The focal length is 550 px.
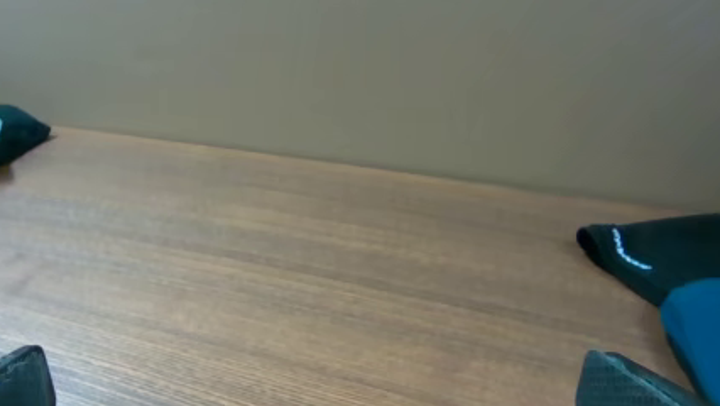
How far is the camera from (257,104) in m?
0.66

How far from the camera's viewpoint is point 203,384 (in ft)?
1.13

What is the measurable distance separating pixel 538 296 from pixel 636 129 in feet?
0.77

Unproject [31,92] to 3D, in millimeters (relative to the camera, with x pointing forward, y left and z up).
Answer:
(737, 465, 156)

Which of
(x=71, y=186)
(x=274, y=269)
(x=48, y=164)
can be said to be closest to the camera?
(x=274, y=269)

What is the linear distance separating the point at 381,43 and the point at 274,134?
0.580 feet

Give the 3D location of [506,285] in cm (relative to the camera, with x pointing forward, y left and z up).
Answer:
(45.3, -11.7, -6.5)

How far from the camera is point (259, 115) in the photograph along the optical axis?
0.66m

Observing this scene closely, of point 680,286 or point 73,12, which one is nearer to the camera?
point 680,286

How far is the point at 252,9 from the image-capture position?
0.60 m

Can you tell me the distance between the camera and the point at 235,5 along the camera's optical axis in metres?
0.60

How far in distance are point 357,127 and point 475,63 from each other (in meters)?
0.15

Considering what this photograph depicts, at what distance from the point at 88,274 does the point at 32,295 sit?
43 millimetres

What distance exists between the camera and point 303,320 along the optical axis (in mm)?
403

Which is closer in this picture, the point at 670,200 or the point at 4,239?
the point at 4,239

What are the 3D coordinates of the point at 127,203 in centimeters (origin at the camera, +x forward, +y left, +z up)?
(55.0, 23.9, -0.1)

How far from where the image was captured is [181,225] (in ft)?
1.69

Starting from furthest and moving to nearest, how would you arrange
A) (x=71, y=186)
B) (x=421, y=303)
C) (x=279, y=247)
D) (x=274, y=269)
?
(x=71, y=186) > (x=279, y=247) > (x=274, y=269) > (x=421, y=303)

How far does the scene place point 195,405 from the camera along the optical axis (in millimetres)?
329

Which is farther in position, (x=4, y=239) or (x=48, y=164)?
(x=48, y=164)

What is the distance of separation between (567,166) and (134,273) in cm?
44.6

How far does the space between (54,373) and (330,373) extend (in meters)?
0.18

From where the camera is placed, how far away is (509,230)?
0.53 m
